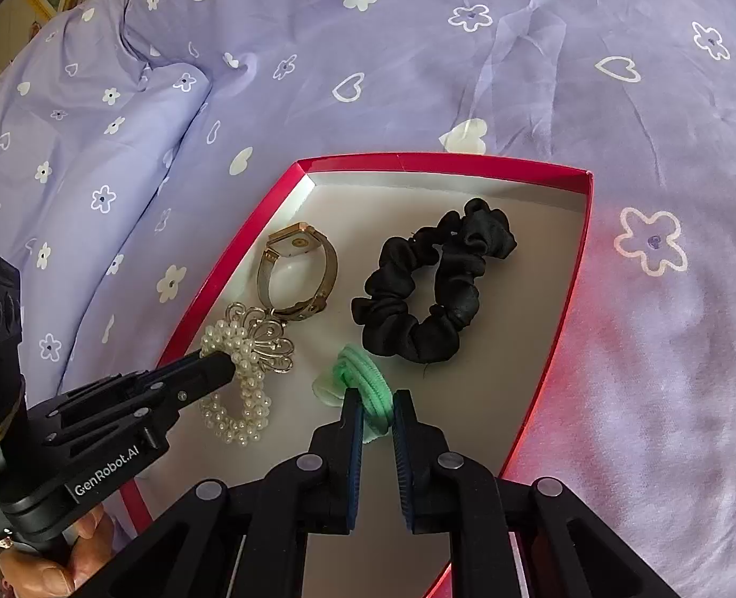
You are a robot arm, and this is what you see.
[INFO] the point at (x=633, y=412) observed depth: 0.089 m
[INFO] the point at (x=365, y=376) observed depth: 0.121 m
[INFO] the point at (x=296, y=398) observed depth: 0.163 m
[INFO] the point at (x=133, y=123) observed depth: 0.382 m
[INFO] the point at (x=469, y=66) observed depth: 0.214 m
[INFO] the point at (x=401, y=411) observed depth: 0.104 m
